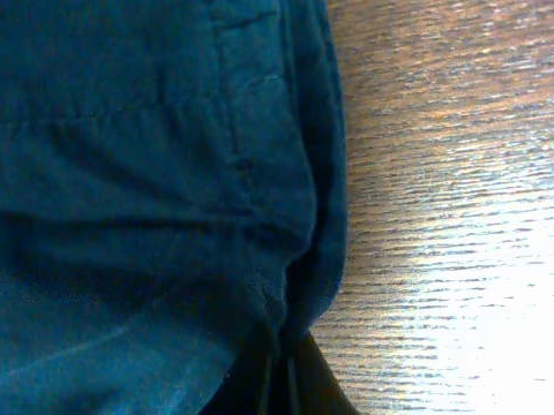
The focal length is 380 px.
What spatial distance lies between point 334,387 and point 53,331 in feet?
0.296

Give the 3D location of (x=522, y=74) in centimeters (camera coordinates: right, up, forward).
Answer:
(4.8, 2.6, 7.2)

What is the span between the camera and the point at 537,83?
0.072 metres

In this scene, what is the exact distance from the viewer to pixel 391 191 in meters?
0.083

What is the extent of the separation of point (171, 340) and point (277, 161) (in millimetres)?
59

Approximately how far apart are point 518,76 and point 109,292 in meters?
0.110

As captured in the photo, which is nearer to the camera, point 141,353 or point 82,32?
point 82,32

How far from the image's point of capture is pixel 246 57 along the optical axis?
0.080 meters

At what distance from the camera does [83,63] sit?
8.7 centimetres

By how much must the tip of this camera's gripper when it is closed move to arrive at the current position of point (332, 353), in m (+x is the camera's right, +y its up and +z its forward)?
(0.014, -0.003, 0.002)

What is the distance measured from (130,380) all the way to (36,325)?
0.107ft

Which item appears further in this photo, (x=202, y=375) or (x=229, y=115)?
(x=202, y=375)

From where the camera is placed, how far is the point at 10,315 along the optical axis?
0.366ft

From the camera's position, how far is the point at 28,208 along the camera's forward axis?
0.101 meters

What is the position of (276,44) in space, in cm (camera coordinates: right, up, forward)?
(0.0, 3.4, 7.9)

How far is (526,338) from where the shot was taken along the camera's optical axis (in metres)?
0.085

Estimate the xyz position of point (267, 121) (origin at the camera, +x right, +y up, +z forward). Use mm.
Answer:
(-2, 19, 83)

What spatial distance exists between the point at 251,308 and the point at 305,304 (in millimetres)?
14

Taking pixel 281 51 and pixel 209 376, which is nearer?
pixel 281 51

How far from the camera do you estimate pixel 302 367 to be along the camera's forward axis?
6.9 cm

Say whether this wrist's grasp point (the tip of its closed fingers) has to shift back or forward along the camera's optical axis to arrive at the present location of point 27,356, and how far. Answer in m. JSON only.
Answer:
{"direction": "forward", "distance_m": 0.020}

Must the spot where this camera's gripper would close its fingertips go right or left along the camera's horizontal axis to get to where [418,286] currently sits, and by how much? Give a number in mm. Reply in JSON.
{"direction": "right", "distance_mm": 33}

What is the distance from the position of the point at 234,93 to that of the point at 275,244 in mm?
36

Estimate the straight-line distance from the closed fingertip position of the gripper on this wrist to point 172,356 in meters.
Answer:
0.032

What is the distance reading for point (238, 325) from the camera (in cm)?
9.8
